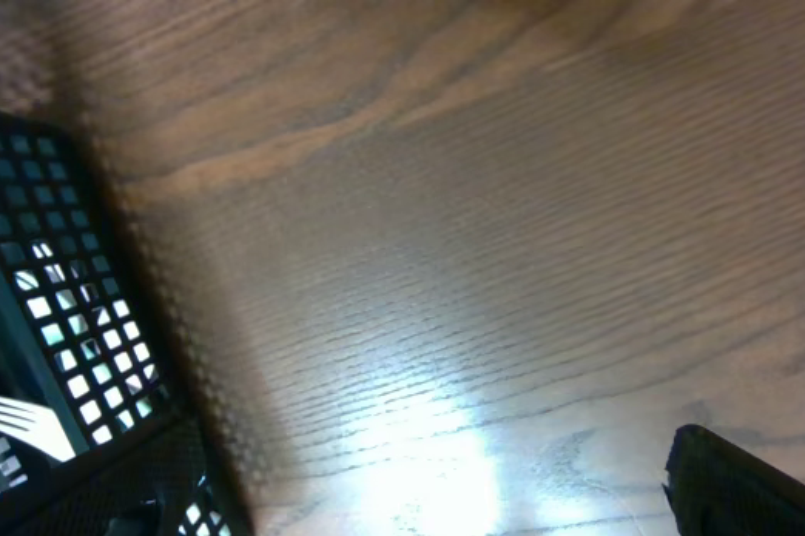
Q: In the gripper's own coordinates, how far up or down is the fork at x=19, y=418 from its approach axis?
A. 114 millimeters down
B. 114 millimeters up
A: A.
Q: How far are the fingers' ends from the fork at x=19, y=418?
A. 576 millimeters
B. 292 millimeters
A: B.
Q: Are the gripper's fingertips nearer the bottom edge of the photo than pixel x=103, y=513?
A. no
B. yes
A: A.
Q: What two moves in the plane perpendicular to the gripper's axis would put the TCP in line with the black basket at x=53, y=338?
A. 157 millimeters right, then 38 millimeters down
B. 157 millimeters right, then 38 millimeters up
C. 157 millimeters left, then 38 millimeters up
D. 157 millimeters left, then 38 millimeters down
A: D.
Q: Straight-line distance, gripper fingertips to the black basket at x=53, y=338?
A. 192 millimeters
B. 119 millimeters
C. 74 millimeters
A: A.
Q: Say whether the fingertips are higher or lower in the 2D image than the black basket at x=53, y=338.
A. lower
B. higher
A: A.
